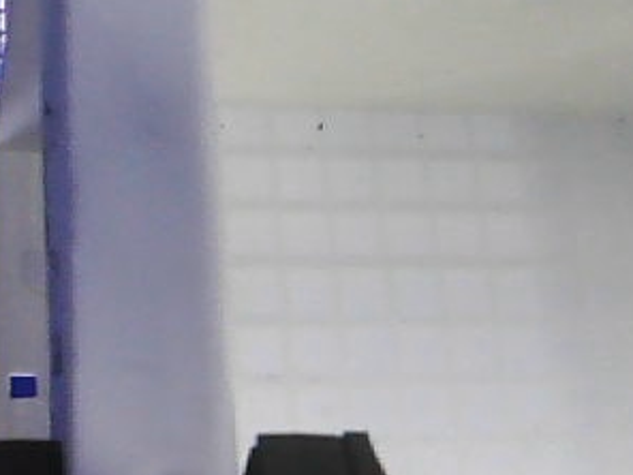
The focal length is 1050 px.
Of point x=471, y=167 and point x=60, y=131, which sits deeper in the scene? Point x=471, y=167.
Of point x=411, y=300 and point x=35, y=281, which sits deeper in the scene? Point x=411, y=300.
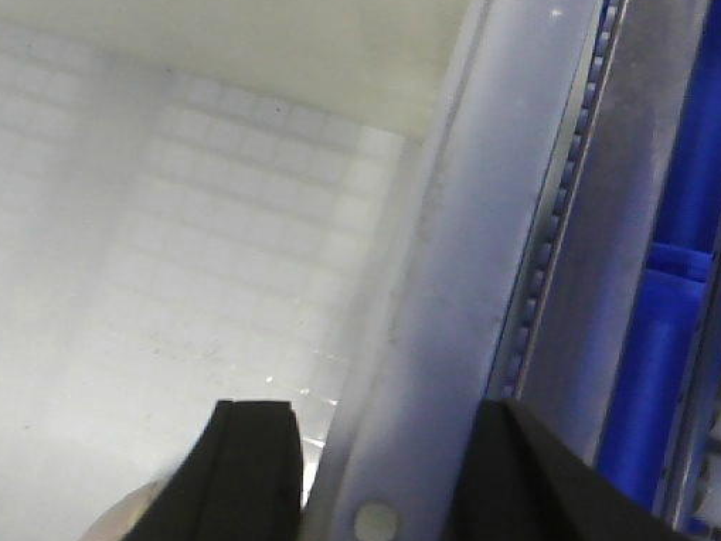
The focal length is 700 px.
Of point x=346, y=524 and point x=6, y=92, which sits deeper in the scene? Point x=6, y=92.
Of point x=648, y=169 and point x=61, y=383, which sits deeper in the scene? Point x=61, y=383.
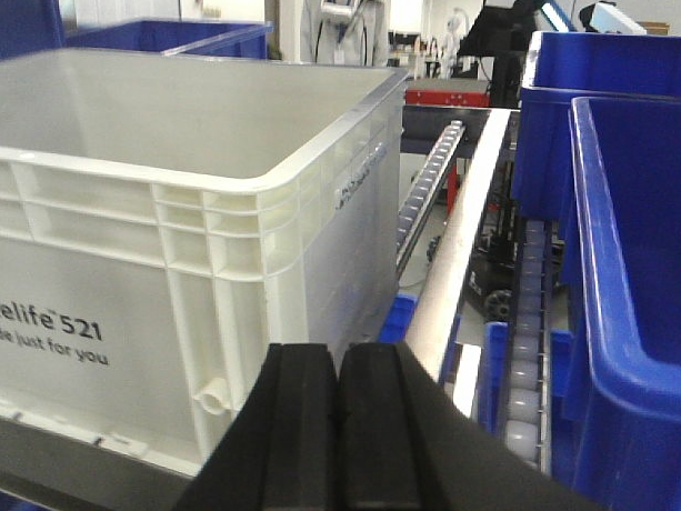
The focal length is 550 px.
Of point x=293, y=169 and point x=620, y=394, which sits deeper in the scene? Point x=293, y=169.
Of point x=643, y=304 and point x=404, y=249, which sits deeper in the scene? Point x=404, y=249.
